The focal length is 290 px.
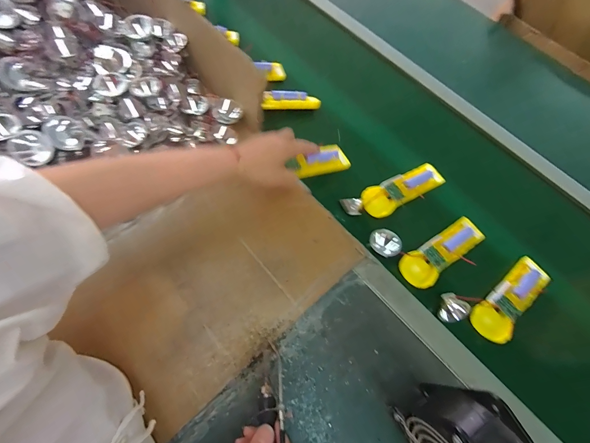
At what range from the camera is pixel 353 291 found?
429mm

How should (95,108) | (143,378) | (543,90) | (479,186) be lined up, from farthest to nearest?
(543,90)
(479,186)
(95,108)
(143,378)

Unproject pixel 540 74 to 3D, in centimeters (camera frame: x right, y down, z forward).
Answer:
(57.7, -34.6, 69.4)

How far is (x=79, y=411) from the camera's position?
0.23 metres

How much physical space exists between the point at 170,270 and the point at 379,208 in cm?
32.5

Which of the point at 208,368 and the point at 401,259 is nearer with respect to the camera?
the point at 208,368

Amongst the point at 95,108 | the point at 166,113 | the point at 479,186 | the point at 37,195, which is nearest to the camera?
the point at 37,195

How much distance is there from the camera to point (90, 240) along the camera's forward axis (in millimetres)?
267

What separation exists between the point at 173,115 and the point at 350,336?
0.43 meters

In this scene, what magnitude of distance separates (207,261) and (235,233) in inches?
2.17

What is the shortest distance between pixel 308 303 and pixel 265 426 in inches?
6.07

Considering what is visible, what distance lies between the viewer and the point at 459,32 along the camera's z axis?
692mm

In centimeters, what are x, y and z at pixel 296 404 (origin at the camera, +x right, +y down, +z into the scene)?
(0.2, 22.3, 36.0)

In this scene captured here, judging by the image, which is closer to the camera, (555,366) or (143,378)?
(143,378)

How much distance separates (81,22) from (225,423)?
1.901 ft

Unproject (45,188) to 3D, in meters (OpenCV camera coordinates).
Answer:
(-0.194, -0.026, 0.229)

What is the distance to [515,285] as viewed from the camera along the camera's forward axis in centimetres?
42.6

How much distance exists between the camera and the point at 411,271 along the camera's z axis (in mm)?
434

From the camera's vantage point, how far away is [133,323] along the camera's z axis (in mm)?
361

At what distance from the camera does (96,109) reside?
410 millimetres

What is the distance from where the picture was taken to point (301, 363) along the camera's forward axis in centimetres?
38.2

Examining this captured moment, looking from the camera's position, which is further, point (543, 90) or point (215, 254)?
point (543, 90)

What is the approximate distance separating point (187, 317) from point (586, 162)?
81.3cm
